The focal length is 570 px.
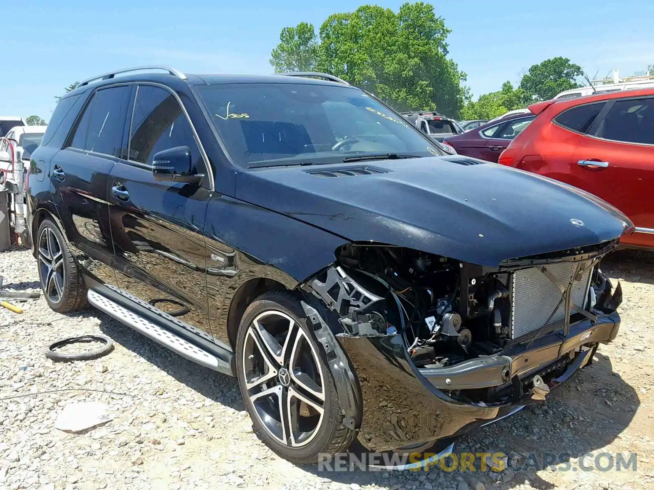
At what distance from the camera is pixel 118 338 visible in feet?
15.1

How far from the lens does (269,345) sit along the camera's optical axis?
2.78m

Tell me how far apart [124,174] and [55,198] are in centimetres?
134

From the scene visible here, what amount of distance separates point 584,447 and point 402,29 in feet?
245

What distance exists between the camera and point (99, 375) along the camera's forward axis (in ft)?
12.9

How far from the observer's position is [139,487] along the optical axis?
2688mm

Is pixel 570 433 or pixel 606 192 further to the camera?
pixel 606 192

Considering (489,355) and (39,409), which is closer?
(489,355)

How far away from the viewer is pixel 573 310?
2.83 m

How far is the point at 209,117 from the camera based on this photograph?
328 centimetres

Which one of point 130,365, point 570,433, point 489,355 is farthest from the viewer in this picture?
point 130,365

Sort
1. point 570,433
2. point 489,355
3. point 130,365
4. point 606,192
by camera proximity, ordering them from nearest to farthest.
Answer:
point 489,355, point 570,433, point 130,365, point 606,192

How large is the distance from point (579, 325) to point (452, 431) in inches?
34.8

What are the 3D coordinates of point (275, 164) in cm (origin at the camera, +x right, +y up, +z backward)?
(-28, 44, -313)

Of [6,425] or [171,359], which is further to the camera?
[171,359]

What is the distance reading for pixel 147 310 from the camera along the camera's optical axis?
12.5 ft

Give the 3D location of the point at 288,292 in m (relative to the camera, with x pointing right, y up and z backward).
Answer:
(-0.18, -0.22, -2.64)

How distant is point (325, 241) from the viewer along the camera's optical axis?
246cm

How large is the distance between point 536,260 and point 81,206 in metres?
3.38

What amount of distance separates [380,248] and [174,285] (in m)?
1.44

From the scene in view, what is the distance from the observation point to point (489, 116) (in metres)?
65.4

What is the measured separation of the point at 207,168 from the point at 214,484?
1.60 m

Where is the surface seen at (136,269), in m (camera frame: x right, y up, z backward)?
(-1.25, -0.16, -3.76)
